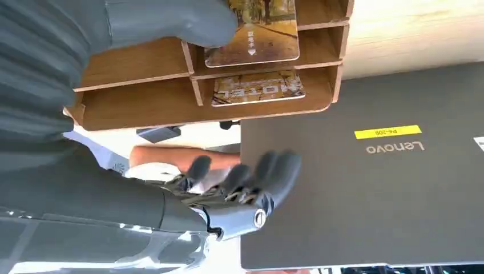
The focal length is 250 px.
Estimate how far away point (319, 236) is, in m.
0.237
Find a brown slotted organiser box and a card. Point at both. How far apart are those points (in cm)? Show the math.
Brown slotted organiser box: at (145, 88), depth ≈ 19.8 cm
Card: at (267, 87), depth ≈ 16.6 cm
Gap across the image ≈ 9.5 cm
Depth gap = 19.8 − 16.6 = 3.2 cm
Straight-line distance = √(gap across the image² + depth gap²) = √(9.5² + 3.2²) = 10.0 cm
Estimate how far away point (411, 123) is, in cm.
29.0
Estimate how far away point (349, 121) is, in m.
0.309
